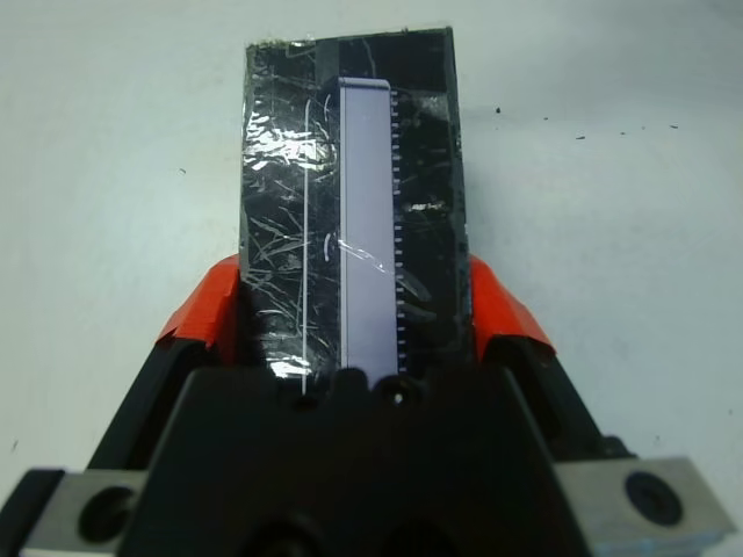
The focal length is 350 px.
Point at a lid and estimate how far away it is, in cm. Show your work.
Location: (347, 197)
Edge pixels: (242, 217), (462, 201)
Size in pixels = √((462 − 242)² + (217 − 201)²) = 221 px
Actual size ≈ 6.2 cm
Depth = focal length × actual size / size in pixels = 350 × 6.2 / 221 = 9.8 cm
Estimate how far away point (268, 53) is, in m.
0.106
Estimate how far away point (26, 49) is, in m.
0.140
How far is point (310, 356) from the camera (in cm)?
9.4
